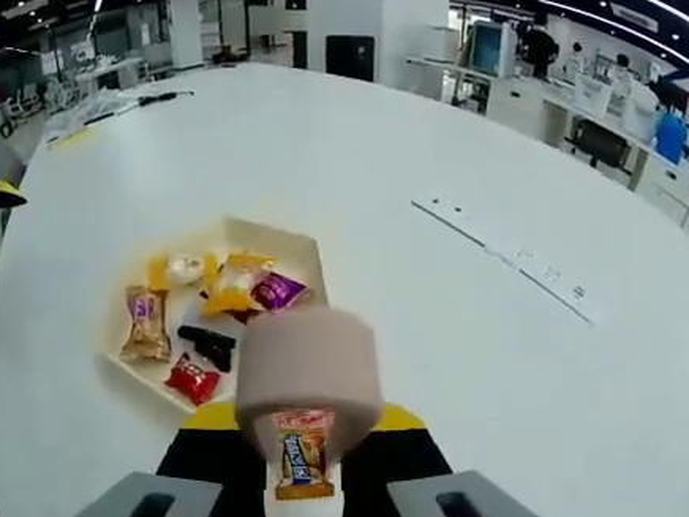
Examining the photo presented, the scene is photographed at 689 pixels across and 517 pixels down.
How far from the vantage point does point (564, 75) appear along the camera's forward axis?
4.29 meters

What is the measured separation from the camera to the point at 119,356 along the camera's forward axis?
0.706 ft

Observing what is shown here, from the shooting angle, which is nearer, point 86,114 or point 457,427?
point 457,427

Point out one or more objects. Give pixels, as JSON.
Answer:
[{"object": "orange wrapped snack", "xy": [305, 454]}]

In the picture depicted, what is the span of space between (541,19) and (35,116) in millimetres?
9134

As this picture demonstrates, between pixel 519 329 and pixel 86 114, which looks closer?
pixel 519 329

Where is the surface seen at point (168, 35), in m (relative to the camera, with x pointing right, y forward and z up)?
(-3.283, 4.769, 4.376)

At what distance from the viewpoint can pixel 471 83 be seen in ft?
11.55

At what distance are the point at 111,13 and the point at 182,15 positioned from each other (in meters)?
1.52

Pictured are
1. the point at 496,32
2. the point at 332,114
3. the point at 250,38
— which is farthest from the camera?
the point at 250,38

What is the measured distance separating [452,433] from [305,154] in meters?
0.50

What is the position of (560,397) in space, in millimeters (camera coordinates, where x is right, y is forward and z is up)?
(193, 231, -120)

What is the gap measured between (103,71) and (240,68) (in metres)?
4.46

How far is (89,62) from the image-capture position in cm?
419.7

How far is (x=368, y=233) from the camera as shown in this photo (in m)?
0.40

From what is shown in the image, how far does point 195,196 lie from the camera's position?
445 millimetres

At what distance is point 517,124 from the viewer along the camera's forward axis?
193.6cm

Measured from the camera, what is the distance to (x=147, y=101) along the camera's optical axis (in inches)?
37.68
